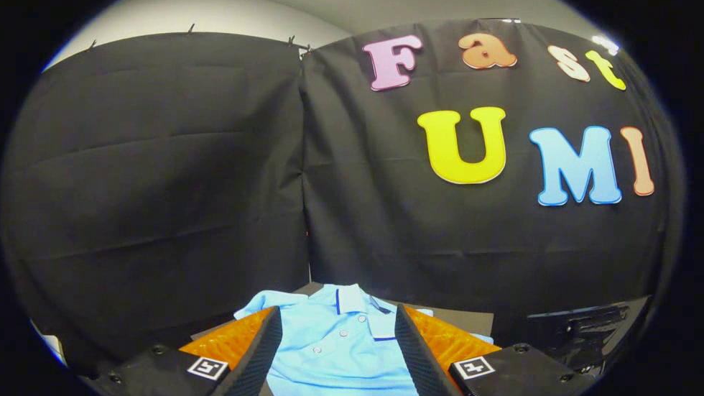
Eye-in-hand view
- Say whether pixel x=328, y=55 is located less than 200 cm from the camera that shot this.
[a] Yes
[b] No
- a
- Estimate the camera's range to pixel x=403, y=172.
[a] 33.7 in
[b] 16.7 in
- a
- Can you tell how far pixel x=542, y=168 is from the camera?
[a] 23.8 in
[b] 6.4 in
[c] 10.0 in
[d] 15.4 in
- a
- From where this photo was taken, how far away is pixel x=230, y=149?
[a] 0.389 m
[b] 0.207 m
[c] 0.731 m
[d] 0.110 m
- c
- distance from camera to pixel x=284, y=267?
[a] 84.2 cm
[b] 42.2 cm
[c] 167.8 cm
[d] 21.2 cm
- a
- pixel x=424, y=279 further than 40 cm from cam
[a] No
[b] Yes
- b
